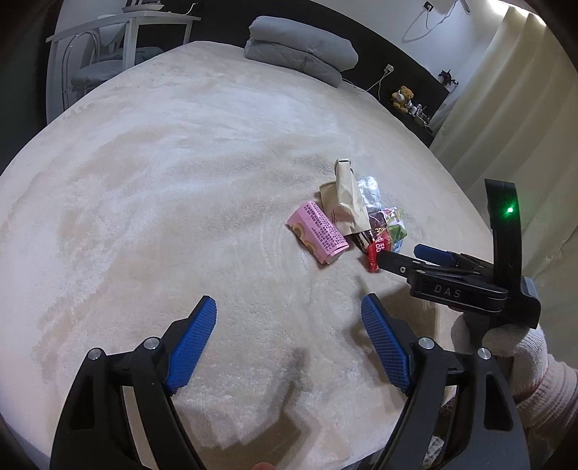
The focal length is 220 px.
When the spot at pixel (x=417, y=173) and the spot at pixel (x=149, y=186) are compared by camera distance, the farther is the spot at pixel (x=417, y=173).
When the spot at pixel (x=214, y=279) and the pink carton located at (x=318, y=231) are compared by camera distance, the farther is the pink carton located at (x=318, y=231).
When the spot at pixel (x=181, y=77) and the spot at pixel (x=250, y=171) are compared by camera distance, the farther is the spot at pixel (x=181, y=77).
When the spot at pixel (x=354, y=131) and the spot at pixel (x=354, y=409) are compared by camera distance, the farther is the spot at pixel (x=354, y=131).
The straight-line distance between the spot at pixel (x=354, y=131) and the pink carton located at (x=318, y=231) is 0.466m.
